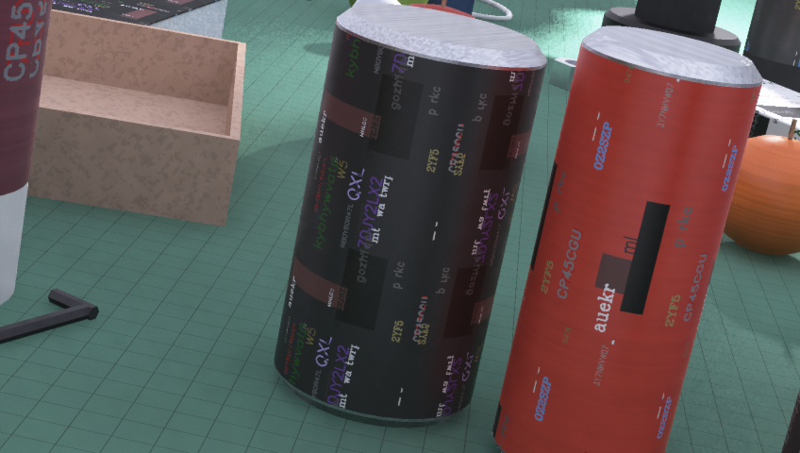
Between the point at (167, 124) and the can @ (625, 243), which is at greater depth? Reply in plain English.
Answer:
Of the point at (167, 124) and the can @ (625, 243), the more remote from the camera is the point at (167, 124).
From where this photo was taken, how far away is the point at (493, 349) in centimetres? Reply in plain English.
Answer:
In this image, the depth of the point at (493, 349) is roughly 57.7 cm.
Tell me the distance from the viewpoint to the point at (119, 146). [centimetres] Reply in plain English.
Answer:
In this image, the depth of the point at (119, 146) is roughly 64.0 cm.
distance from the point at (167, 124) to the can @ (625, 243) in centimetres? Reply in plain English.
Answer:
A string stretched from the point at (167, 124) to the can @ (625, 243) would measure 38.5 cm.
